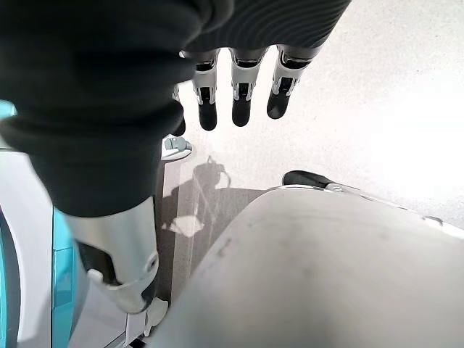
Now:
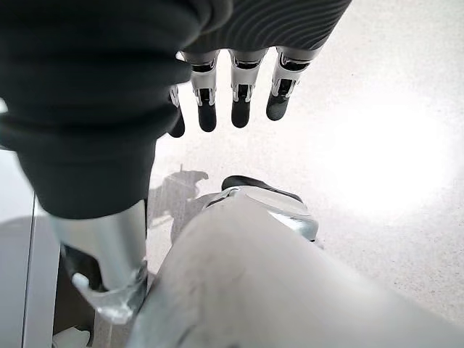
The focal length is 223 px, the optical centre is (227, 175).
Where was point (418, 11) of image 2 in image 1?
out of view
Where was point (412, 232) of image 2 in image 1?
out of view
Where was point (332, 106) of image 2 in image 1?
[400, 99]
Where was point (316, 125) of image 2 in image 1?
[382, 119]
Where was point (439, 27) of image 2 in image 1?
out of view
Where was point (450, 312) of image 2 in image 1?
out of view
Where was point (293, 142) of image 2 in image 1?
[356, 136]
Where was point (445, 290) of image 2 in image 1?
out of view
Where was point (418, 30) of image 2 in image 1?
out of view
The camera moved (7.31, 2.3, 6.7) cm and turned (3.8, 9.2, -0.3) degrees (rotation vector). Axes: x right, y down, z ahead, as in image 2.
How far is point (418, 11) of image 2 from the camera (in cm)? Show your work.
Match in image 1: out of view, so can't triangulate
Depth: about 49.5 cm
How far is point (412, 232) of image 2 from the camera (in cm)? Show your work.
Match in image 1: out of view, so can't triangulate
Depth: about 50.7 cm
